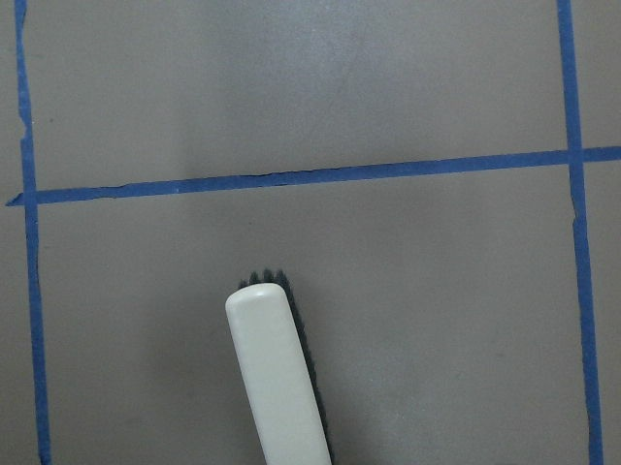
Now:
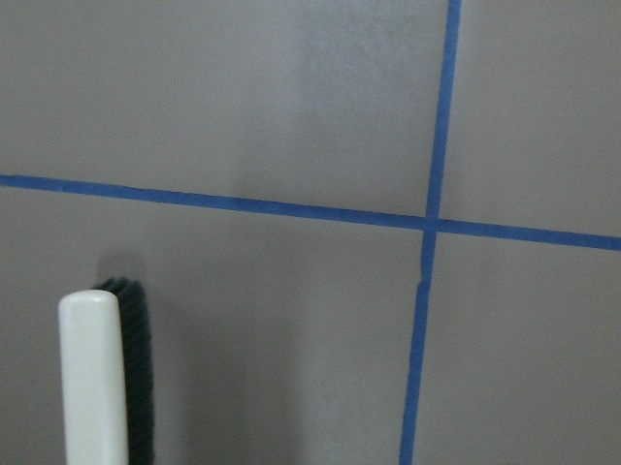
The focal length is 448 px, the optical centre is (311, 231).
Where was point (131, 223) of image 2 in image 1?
[259, 212]
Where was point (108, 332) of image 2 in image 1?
[282, 325]
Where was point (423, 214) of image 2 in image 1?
[565, 147]
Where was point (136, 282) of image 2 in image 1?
[280, 271]
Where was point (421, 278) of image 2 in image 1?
[576, 214]
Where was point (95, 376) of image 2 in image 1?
[279, 372]
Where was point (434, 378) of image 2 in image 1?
[607, 315]
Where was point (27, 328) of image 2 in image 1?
[173, 341]
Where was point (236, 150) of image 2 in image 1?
[355, 116]
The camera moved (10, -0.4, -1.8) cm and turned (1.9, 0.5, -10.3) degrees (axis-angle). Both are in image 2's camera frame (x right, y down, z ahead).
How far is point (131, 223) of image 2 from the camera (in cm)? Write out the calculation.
Same point in image 1: (259, 212)
Lens distortion: small
Corrected for the turn = (259, 212) rotated by (-1.9, -0.5, 10.3) degrees = (258, 217)
Disparity in x = 258 - 131 = 127 px
Pixels from centre = 258 - 311 = -53 px
Depth = (focal length * move right - pixels from centre * move ahead) / disparity = (448 * 10 - (-53) * (-1.8)) / 127 = (4480 - 95.4) / 127 = 4384.6 / 127 = 34.5 cm
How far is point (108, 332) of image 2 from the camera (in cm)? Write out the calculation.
Same point in image 1: (282, 325)
Lens distortion: small
Corrected for the turn = (282, 325) rotated by (-1.9, -0.5, 10.3) degrees = (260, 333)
Disparity in x = 260 - 108 = 152 px
Pixels from centre = 260 - 311 = -51 px
Depth = (focal length * move right - pixels from centre * move ahead) / disparity = (448 * 10 - (-51) * (-1.8)) / 152 = (4480 - 91.8) / 152 = 4388.2 / 152 = 28.9 cm
